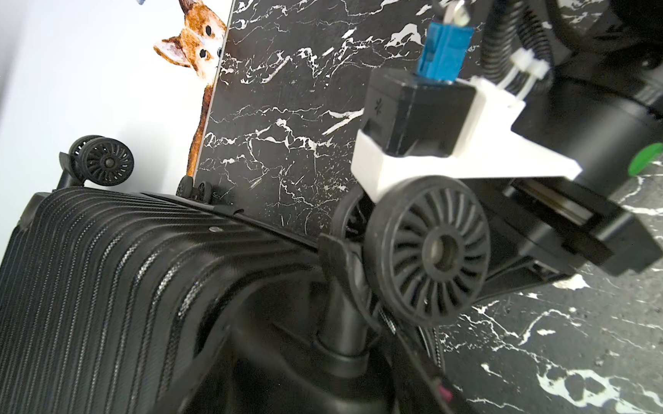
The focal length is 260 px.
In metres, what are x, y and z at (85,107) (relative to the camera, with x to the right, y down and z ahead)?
(-0.351, -0.133, 0.342)

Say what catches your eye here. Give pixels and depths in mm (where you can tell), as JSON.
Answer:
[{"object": "zippers", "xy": [436, 347]}, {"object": "corner wheel", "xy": [431, 249], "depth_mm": 86}]

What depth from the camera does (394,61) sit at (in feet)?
1.02

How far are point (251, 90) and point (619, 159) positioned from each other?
43.0 centimetres

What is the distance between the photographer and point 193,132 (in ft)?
1.57

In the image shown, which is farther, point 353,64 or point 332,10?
point 332,10

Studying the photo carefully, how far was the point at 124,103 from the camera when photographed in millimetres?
380

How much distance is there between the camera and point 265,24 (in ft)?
1.40

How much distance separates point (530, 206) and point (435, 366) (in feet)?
0.30

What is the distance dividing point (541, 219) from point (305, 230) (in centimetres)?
24.7

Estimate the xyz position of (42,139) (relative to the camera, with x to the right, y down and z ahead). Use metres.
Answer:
(-0.378, -0.083, 0.310)

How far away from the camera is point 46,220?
0.19 metres

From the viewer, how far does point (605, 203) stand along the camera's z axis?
0.359 feet

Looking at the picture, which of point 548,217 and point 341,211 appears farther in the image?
point 548,217

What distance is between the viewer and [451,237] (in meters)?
0.09

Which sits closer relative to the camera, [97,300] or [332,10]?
[97,300]

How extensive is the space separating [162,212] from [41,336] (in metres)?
0.10

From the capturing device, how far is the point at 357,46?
0.34 metres
